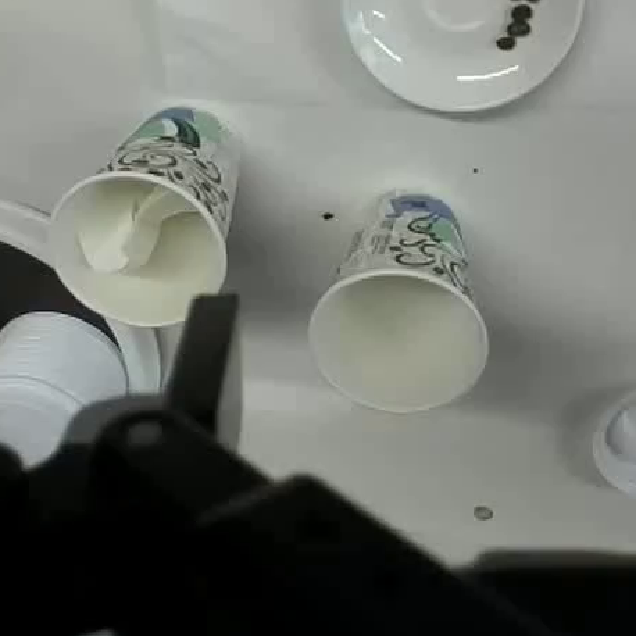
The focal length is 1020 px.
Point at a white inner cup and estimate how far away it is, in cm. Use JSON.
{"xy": [402, 342], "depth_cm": 53.0}
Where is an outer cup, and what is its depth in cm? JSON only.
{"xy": [179, 152], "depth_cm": 51.6}
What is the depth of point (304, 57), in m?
0.556
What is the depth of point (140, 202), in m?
0.513
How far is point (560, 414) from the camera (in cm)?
66.2
